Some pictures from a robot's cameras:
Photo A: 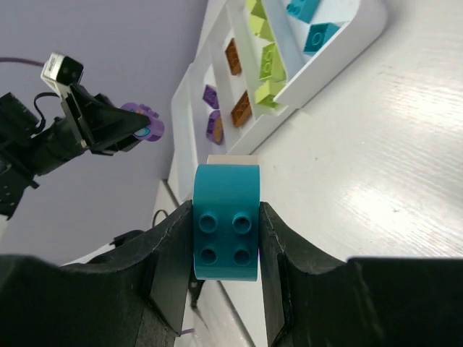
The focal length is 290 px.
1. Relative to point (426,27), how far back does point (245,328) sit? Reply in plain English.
Point (245,328) sits 7.7 inches further back.
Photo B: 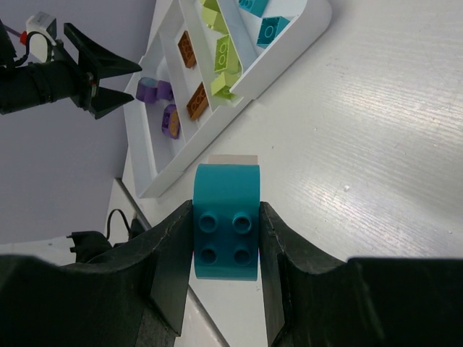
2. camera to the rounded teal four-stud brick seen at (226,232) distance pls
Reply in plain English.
Estimated at 5.3 inches.
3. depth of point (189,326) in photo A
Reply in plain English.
Close to 23.6 inches.
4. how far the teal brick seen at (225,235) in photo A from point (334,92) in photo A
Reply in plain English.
Approximately 9.5 inches.
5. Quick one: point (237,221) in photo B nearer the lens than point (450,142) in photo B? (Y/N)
Y
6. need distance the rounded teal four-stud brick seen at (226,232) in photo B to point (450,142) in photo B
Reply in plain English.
Around 7.2 inches, point to point.
